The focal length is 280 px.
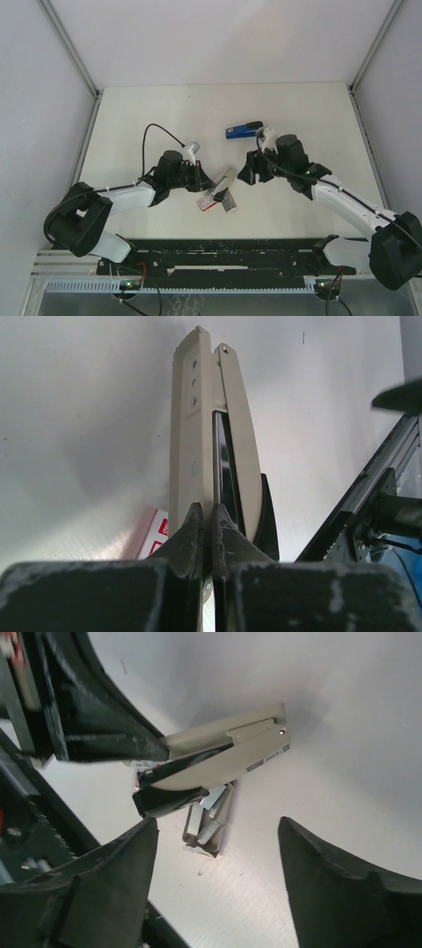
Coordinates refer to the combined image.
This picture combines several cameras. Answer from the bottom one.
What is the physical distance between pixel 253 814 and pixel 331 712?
116mm

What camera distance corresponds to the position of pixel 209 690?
0.30 m

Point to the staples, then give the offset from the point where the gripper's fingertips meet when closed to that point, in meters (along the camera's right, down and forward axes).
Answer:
[209, 830], offset (-0.005, 0.024, 0.142)

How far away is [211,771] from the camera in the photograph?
23.3 cm

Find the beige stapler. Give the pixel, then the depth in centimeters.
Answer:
(230, 747), 23.7 centimeters

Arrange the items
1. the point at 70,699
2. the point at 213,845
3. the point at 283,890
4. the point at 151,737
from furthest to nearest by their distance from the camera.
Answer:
the point at 213,845
the point at 283,890
the point at 151,737
the point at 70,699

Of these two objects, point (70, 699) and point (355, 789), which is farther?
point (355, 789)

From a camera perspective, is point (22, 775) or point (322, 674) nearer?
point (322, 674)

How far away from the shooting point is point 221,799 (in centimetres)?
28.7

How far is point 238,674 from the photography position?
287mm

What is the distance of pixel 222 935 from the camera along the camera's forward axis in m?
0.28

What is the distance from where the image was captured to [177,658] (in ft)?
1.06

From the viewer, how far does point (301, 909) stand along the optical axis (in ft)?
0.35

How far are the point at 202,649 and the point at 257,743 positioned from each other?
0.15 m

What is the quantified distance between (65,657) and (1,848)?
398 millimetres

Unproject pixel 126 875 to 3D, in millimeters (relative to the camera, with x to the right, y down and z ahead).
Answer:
(-29, 29, 98)

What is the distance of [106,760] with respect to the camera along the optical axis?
0.24 meters

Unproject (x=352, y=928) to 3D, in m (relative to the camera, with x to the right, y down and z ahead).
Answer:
(0.034, 0.033, 0.066)

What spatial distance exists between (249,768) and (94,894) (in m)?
0.17
